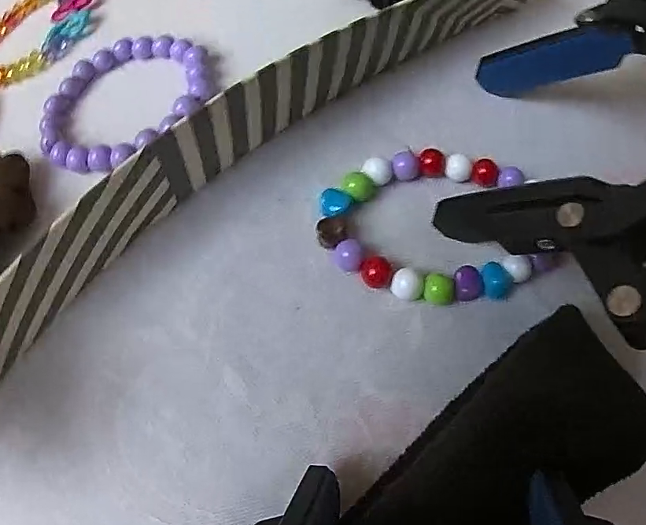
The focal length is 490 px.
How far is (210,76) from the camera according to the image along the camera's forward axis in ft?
0.561

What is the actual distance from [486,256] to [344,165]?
0.055 metres

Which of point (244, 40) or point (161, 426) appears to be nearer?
point (161, 426)

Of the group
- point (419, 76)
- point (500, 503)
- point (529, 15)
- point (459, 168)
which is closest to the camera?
point (500, 503)

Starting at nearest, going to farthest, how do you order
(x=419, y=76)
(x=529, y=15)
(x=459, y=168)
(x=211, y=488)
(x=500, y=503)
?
(x=500, y=503) → (x=211, y=488) → (x=459, y=168) → (x=419, y=76) → (x=529, y=15)

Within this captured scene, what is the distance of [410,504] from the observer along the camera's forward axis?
10.5cm

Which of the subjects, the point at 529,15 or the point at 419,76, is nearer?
the point at 419,76

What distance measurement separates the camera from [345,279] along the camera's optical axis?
0.144 m

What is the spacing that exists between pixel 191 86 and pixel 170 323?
8.3 centimetres

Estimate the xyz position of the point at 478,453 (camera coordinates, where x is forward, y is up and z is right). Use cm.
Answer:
(10.7, -4.6, 3.7)

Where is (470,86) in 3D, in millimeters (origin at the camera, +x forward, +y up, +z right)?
(176, 71, 54)

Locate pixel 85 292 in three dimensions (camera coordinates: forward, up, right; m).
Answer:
(0.141, -0.006, -0.076)

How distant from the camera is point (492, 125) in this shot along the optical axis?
169 mm

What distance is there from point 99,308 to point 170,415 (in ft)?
0.133

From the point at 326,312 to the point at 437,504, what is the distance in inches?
2.45

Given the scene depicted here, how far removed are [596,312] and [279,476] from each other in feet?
0.375

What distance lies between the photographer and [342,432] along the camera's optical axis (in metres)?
0.128

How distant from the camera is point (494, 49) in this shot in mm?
185

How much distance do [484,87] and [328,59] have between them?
67mm

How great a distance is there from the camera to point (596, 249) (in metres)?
0.099

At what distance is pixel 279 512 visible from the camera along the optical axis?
120 mm

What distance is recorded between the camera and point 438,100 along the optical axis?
0.171 meters

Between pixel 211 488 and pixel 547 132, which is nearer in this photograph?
pixel 211 488
